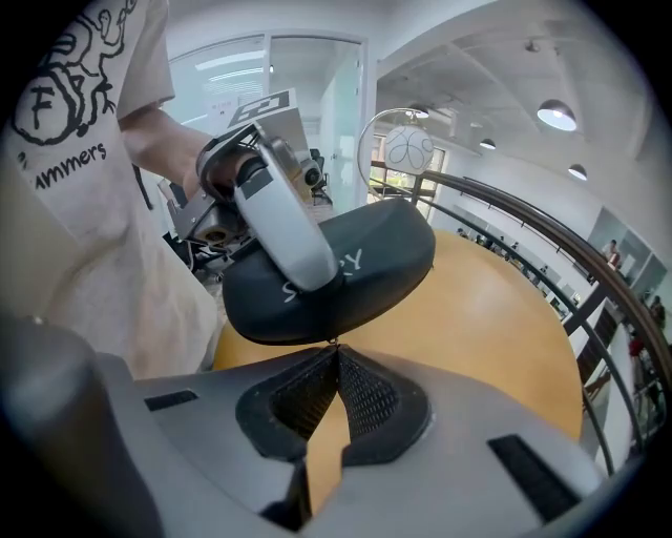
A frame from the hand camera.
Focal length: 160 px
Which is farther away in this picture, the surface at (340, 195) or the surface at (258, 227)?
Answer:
surface at (340, 195)
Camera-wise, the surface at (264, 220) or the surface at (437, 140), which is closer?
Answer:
surface at (264, 220)
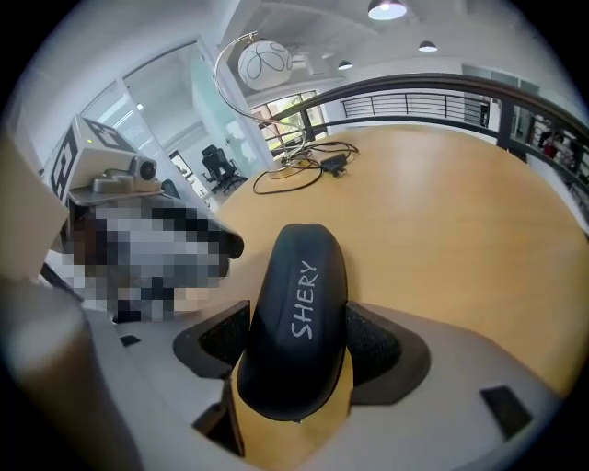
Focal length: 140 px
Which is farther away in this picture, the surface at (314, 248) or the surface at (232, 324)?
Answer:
surface at (314, 248)
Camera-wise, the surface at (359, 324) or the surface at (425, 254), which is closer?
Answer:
surface at (359, 324)
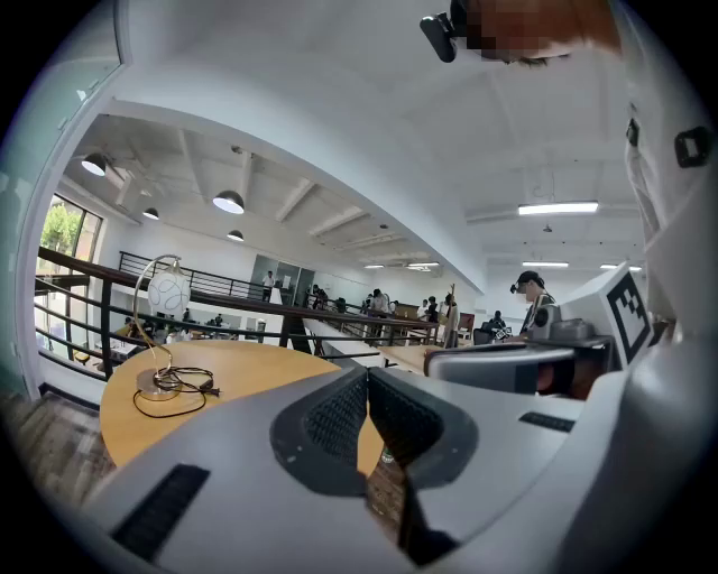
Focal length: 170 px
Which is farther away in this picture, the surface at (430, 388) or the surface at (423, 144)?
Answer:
surface at (423, 144)
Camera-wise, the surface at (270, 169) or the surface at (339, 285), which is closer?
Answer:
surface at (270, 169)
